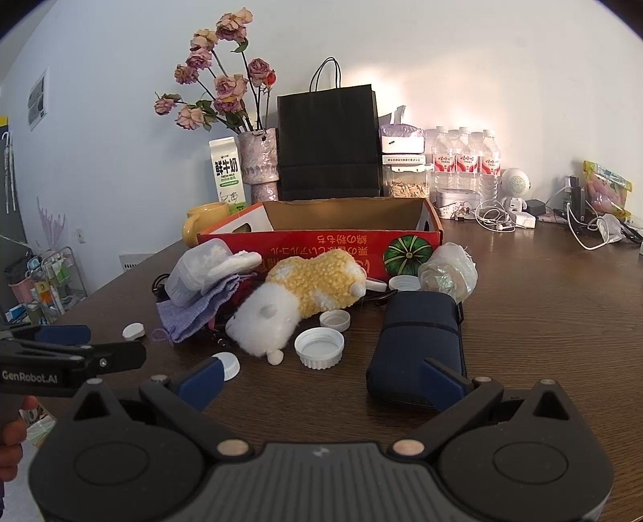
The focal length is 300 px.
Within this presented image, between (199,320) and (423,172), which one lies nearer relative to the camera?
(199,320)

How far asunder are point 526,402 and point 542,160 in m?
0.86

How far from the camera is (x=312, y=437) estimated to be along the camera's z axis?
0.18 meters

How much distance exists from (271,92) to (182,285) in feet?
2.33

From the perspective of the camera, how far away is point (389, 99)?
0.67m

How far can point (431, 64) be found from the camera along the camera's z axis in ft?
1.92

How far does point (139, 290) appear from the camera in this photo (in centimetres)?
42.5

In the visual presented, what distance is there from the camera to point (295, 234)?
1.171 ft

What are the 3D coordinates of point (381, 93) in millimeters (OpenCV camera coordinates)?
(157, -525, 664)

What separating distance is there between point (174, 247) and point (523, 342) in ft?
2.20

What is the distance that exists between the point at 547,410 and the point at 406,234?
278 millimetres

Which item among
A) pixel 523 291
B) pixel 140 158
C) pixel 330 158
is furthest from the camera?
pixel 140 158

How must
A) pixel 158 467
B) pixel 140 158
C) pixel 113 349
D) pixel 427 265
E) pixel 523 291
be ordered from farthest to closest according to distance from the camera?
pixel 140 158
pixel 523 291
pixel 427 265
pixel 113 349
pixel 158 467

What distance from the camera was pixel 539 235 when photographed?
1.701 feet

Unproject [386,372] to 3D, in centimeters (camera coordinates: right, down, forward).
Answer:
(4.4, 5.6, 19.7)

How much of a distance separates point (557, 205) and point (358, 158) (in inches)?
23.02

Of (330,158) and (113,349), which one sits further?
(330,158)

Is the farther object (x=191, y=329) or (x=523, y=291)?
(x=523, y=291)

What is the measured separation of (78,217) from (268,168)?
1313mm

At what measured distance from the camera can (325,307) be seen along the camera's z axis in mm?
274

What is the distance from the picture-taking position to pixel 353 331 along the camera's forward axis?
28.4 centimetres

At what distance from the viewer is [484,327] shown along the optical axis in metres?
0.27

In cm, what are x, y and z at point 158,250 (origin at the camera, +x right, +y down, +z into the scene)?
(-69.7, -16.9, 113.1)
